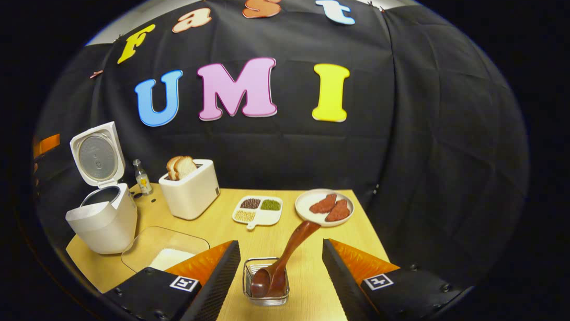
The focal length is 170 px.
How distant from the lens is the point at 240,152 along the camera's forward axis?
734 mm

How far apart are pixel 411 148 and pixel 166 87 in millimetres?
1215

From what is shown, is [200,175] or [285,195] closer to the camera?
[200,175]

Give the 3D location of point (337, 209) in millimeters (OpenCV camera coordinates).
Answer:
(164, 171, 483)

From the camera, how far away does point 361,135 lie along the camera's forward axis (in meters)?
0.702

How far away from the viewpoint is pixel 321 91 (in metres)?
0.636

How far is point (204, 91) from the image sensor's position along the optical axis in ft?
2.077

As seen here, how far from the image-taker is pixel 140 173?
0.552m

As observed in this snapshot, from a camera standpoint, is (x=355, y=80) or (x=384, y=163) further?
(x=384, y=163)

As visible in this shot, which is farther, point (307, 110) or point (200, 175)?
point (307, 110)

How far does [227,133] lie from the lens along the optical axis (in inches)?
27.66

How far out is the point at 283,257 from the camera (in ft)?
0.793

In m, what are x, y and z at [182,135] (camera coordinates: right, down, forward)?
(-0.499, -0.142, 0.703)

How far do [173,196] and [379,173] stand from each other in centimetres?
90.5

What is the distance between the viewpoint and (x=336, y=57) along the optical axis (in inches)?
22.67

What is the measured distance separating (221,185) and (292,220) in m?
0.467

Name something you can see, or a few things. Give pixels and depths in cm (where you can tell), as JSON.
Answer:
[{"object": "chopstick holder", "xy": [265, 295]}, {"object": "wooden spoon", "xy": [282, 261], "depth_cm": 23.7}]

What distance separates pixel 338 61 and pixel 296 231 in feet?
2.400
